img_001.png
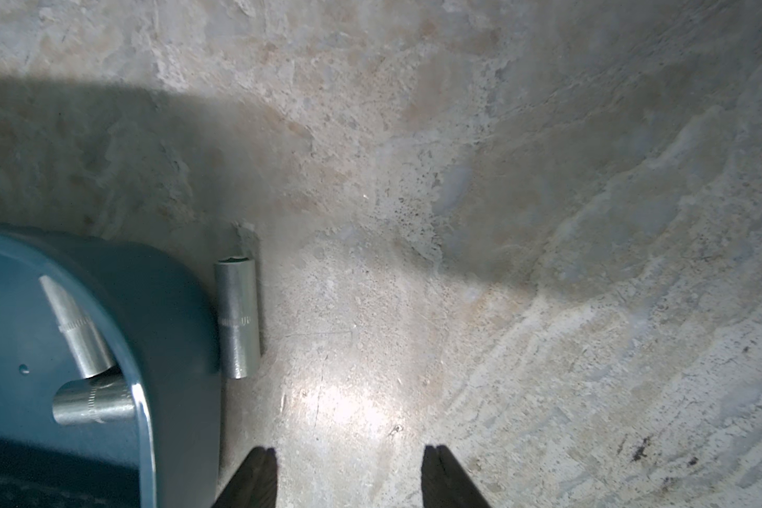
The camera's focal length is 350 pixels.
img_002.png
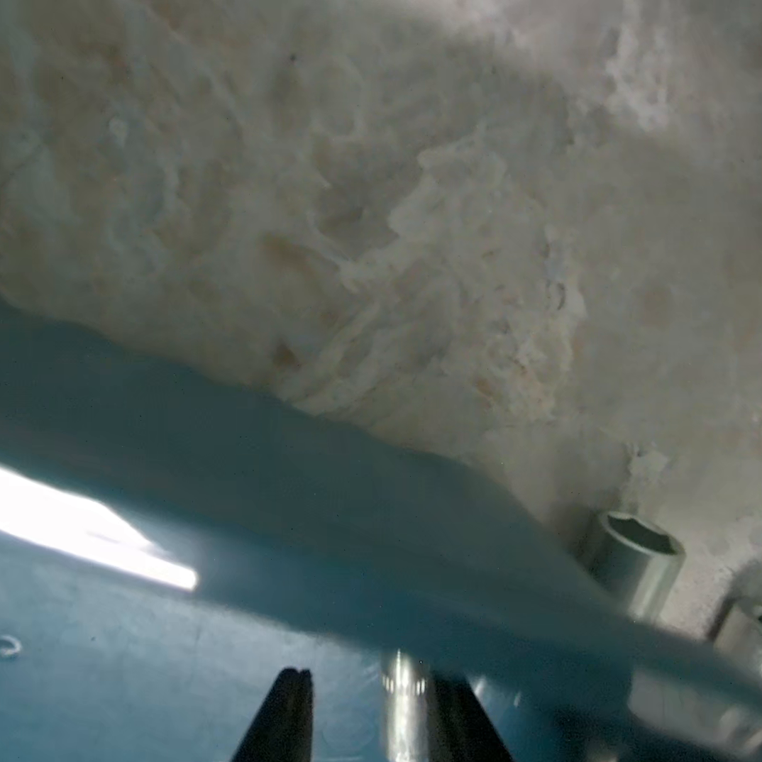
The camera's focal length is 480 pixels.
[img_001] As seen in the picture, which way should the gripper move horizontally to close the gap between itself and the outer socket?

left

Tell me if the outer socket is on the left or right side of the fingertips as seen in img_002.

right

